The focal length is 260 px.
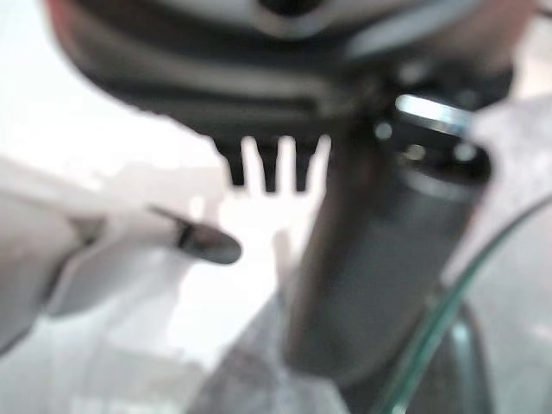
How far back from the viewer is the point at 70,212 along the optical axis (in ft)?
0.58

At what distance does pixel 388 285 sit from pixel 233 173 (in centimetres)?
15.1

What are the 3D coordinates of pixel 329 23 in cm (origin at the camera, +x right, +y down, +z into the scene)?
(0.6, -2.8, 3.8)

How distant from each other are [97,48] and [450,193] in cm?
6.5

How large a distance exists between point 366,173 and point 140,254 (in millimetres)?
235

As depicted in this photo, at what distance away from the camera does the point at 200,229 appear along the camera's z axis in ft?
1.56

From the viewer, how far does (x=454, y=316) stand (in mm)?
142

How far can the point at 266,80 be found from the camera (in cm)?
4.5

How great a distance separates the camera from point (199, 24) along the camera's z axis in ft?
0.13

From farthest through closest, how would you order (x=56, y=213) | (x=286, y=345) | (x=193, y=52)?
(x=56, y=213)
(x=286, y=345)
(x=193, y=52)

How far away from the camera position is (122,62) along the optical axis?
4.3 centimetres

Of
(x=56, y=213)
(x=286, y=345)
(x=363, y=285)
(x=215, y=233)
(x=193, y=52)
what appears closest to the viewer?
(x=193, y=52)

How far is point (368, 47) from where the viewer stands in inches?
1.50

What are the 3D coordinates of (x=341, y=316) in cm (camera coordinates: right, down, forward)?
(1.6, 3.1, 8.2)

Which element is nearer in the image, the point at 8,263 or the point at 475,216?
the point at 475,216

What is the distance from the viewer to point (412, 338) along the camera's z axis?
14.6 cm

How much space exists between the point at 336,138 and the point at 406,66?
2.4cm

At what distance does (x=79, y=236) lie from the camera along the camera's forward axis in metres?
0.17

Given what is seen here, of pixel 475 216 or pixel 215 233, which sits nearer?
pixel 475 216

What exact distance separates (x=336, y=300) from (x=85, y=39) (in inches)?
3.13

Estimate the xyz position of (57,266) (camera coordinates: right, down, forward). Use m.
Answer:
(-0.128, 0.027, 0.145)

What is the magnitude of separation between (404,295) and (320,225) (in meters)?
0.03
